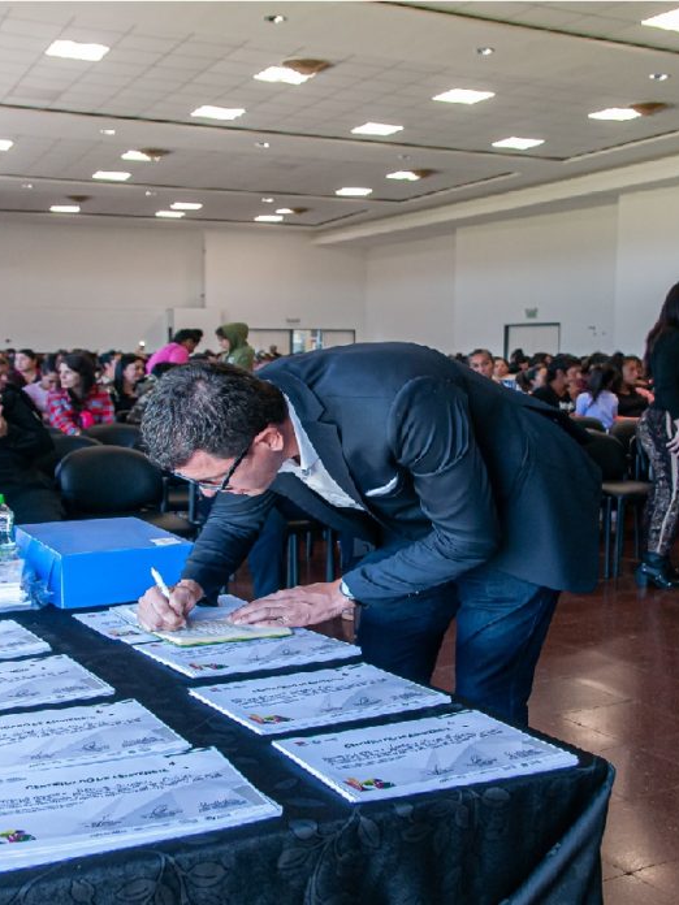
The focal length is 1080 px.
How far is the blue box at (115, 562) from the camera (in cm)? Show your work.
Edges: (19, 558), (193, 545)
Real size ≈ 35.7 cm
Size in the image = √((193 − 19)² + (558 − 545)²) = 174 px
Depth = focal length × real size ÷ size in the image = 1080 × 35.7 ÷ 174 = 221.6 cm
